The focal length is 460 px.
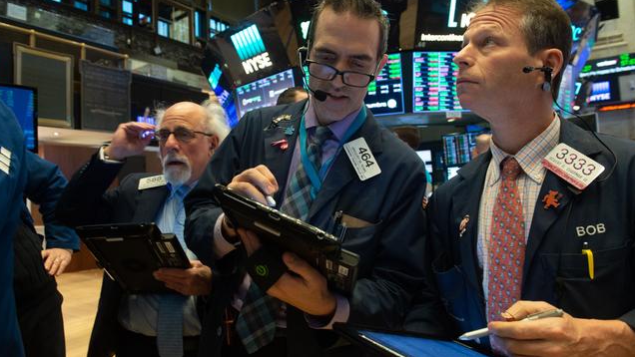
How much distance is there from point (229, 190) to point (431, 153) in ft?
13.5

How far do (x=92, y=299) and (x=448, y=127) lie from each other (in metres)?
4.56

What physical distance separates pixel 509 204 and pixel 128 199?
1607 millimetres

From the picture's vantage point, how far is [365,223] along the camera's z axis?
1244 millimetres

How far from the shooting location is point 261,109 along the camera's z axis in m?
1.55

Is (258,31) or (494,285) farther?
(258,31)

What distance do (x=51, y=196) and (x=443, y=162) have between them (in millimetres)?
3599

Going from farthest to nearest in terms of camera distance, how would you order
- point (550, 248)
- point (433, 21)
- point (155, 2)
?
point (155, 2) → point (433, 21) → point (550, 248)

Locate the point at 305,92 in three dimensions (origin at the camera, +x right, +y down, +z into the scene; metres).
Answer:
(-0.08, -0.58, 3.09)

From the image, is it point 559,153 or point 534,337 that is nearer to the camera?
point 534,337

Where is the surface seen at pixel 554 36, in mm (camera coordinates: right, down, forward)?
(668, -401, 1296)

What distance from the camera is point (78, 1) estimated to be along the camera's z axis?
43.2ft

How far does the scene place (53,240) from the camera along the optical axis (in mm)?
2438

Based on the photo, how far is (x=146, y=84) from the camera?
943 cm

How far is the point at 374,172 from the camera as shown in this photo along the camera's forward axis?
1295 mm

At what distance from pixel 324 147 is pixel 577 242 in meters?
0.72

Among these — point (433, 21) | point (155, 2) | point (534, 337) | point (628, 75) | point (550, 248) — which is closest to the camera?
point (534, 337)

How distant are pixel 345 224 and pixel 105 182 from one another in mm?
1262

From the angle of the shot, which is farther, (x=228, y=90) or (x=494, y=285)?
(x=228, y=90)

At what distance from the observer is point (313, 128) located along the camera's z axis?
1435 mm

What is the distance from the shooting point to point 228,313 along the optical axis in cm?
139

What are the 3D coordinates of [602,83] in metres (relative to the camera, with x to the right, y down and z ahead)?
(6.54, -2.19, 10.57)

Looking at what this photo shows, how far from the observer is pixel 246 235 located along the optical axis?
3.52 ft
